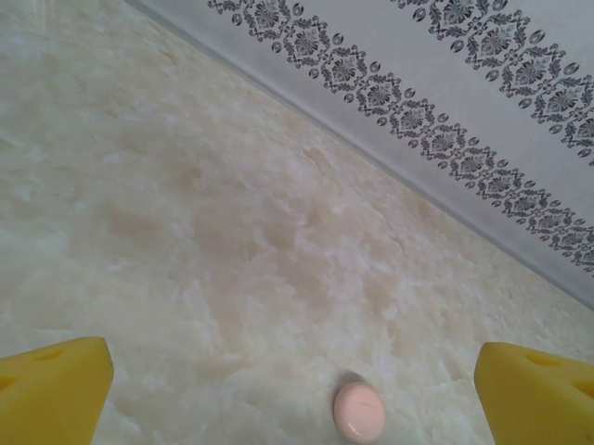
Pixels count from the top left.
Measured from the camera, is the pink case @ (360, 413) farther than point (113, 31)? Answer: nope
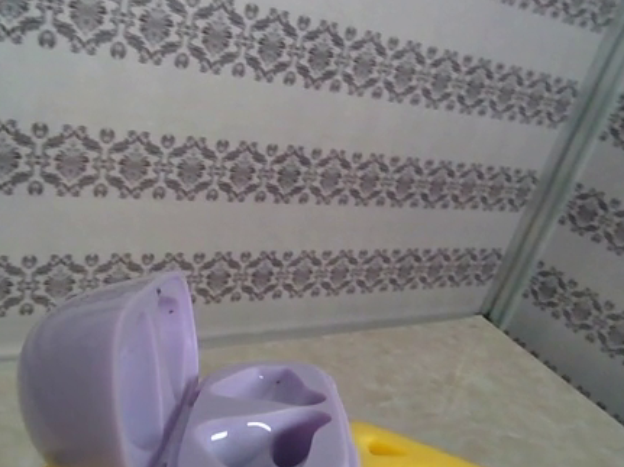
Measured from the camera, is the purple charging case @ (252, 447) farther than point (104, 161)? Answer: nope
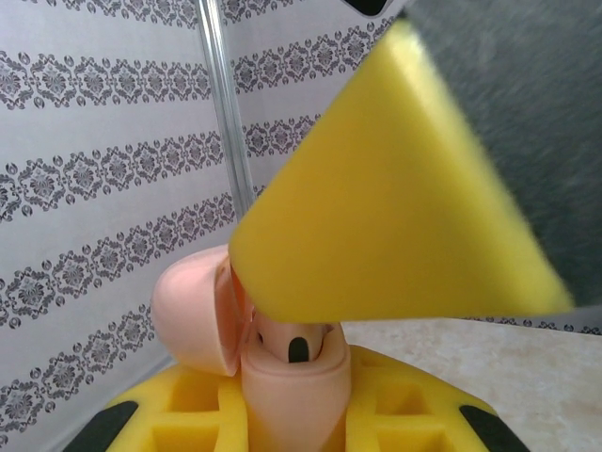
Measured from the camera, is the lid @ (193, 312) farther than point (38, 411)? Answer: nope
